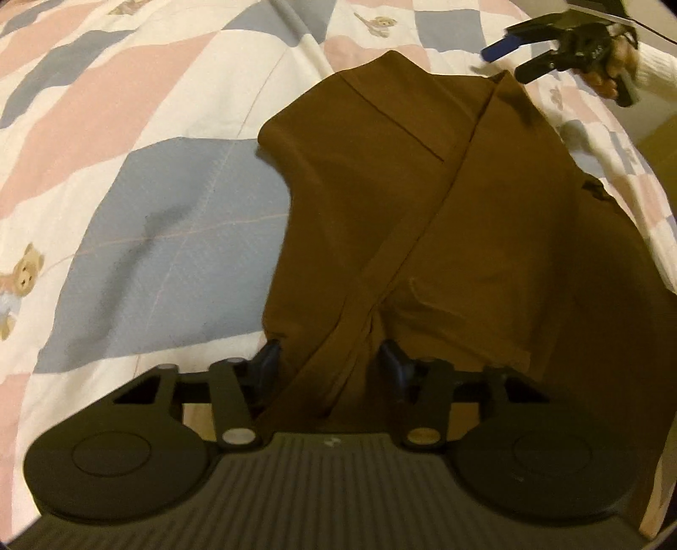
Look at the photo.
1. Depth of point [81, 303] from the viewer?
~121 millimetres
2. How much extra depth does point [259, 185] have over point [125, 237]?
~29 millimetres
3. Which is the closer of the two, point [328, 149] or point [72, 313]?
Point [72, 313]
